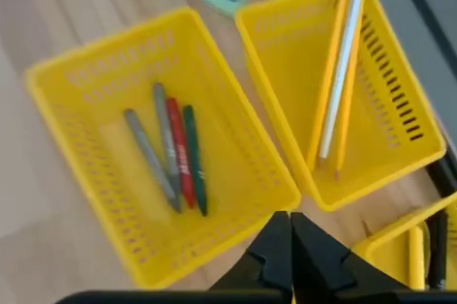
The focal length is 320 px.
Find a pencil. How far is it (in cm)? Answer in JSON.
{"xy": [132, 118], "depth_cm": 23.8}
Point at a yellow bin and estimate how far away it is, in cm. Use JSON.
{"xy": [91, 84], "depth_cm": 21.4}
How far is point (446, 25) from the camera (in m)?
1.366
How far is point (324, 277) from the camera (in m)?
0.065
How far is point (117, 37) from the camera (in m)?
0.197
